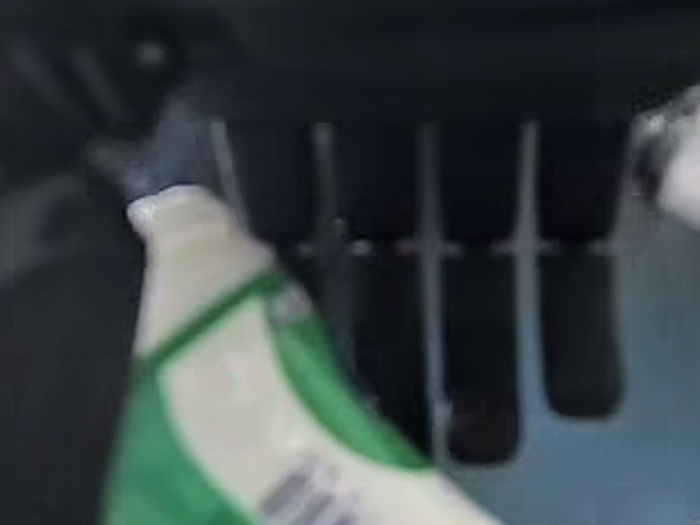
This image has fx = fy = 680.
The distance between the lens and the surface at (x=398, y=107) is 6.6 cm.
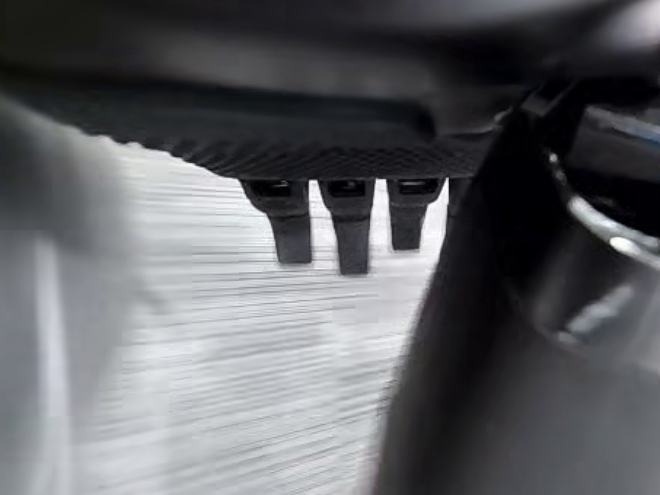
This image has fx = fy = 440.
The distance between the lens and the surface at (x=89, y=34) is 5.7 cm.
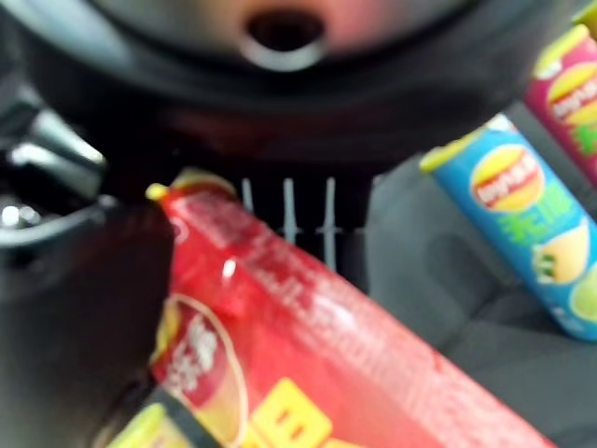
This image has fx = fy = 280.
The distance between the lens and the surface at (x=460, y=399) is 7.2 cm.
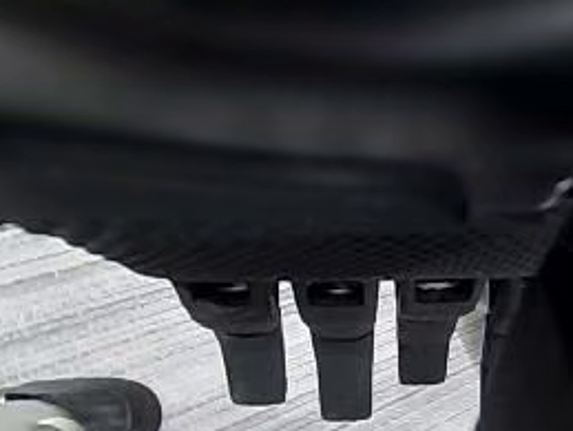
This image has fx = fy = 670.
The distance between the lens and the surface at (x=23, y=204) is 7.2 cm.
